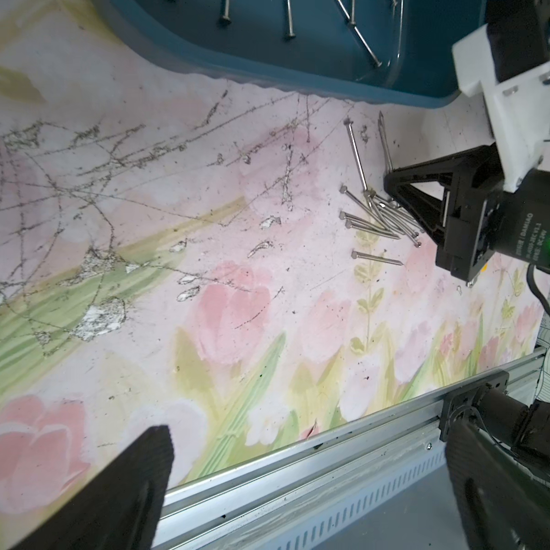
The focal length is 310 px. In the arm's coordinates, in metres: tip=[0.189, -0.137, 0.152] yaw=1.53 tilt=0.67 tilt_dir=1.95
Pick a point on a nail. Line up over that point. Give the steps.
Nail: at (356, 255)
Spot straight below the gripper: (187, 311)
Error right in the picture ≈ 0.147 m
Error up in the picture ≈ 0.020 m
Picture right, in the arm's axes = (cos(yaw), sin(yaw)) = (cos(1.53), sin(1.53)) = (0.041, 0.999)
Picture up, in the arm's axes = (-sin(yaw), cos(yaw)) = (-0.999, 0.041)
Move = error right × picture right + error up × picture up = 0.147 × (0.041, 0.999) + 0.020 × (-0.999, 0.041) = (-0.014, 0.148) m
Goal = tip + move = (0.189, -0.137) + (-0.014, 0.148) = (0.175, 0.011) m
Distance to move = √((-0.014)² + 0.148²) = 0.149 m
Lined up already (within 0.02 m)? 0.149 ≥ 0.02, so no
